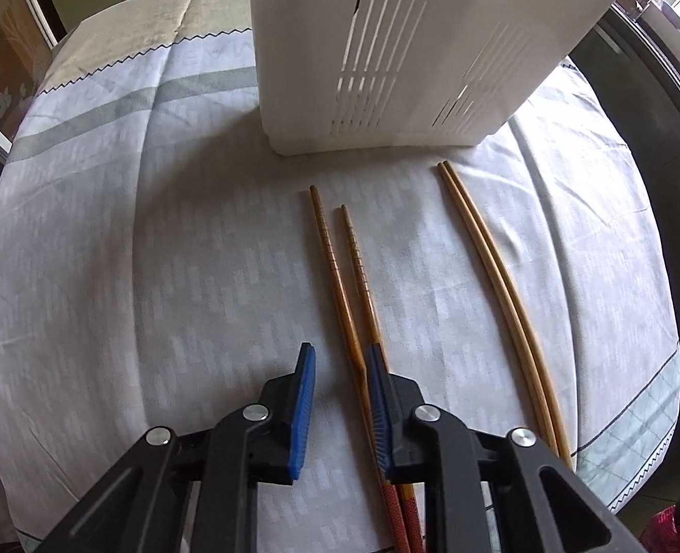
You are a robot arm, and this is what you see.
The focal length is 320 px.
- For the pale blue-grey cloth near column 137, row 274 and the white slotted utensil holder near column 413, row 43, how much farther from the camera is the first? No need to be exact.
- roughly 4cm
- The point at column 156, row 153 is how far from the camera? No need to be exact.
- roughly 15cm
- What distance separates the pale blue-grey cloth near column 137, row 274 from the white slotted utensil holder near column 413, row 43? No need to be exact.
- roughly 16cm
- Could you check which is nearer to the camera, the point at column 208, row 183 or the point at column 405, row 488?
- the point at column 405, row 488
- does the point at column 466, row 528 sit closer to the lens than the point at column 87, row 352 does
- yes
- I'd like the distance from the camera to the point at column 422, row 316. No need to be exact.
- roughly 15cm
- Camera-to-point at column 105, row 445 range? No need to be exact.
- roughly 11cm
